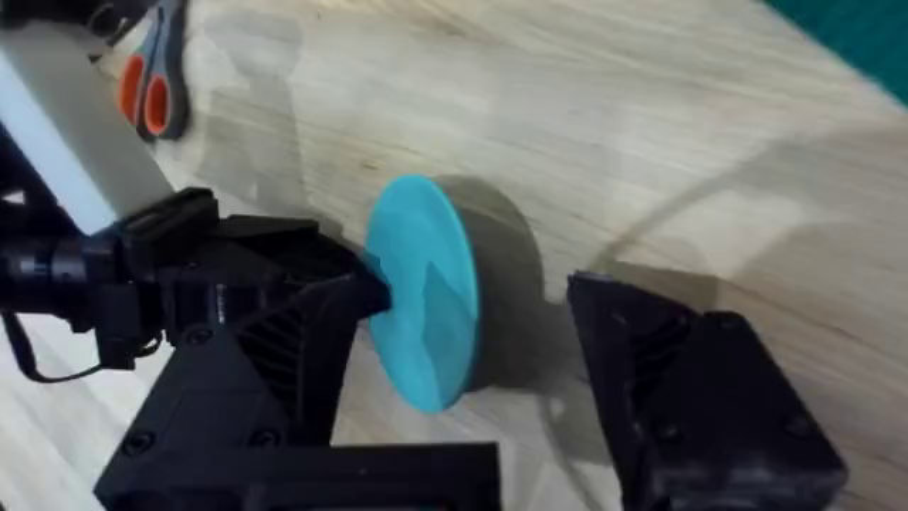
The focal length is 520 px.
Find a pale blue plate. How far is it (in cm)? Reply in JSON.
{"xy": [417, 242], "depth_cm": 25.8}
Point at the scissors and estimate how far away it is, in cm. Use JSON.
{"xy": [152, 98], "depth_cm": 39.7}
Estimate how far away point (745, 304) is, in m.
0.21
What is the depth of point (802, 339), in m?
0.20
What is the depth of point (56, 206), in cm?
24.7
